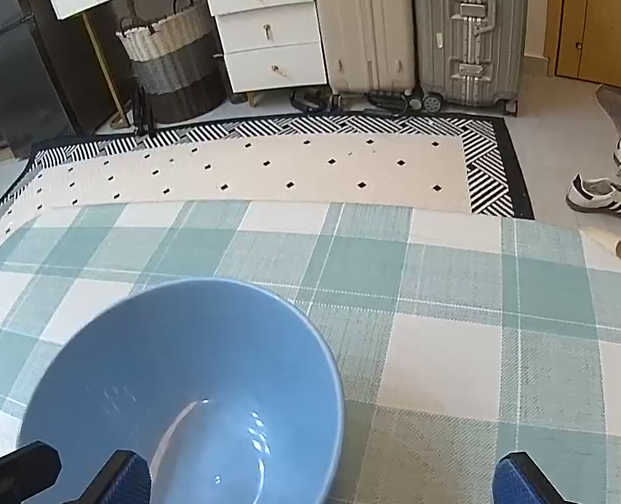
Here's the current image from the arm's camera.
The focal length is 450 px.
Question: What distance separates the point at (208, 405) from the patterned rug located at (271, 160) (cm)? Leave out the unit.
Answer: 109.9

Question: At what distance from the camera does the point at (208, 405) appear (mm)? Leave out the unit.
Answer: 237

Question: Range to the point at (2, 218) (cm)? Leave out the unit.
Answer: 142.4

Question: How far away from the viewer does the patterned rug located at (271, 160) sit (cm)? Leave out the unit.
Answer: 127.6

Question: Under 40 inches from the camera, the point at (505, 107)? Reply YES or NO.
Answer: NO

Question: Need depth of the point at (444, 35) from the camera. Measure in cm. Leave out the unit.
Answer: 119.3

